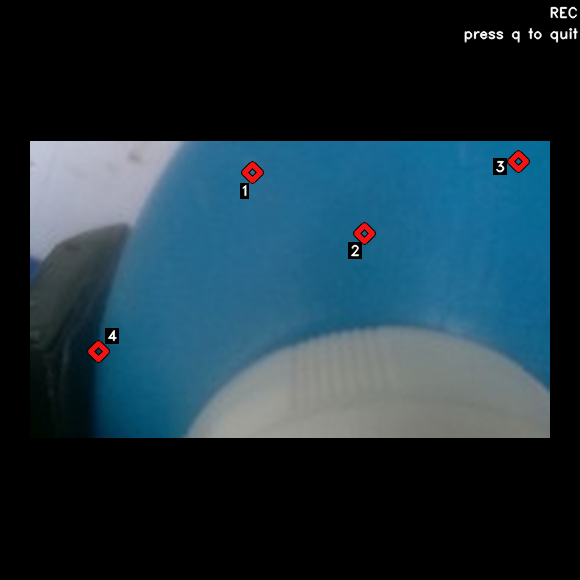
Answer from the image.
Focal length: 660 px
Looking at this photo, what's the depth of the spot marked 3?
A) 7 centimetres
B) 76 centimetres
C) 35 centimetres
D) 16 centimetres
A
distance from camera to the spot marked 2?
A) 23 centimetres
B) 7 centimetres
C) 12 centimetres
B
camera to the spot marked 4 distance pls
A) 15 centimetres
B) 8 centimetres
B
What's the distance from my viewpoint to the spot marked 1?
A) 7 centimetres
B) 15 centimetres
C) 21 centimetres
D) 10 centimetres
A
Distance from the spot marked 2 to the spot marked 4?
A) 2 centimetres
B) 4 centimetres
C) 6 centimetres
B
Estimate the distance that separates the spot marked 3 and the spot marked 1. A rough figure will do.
3 centimetres.
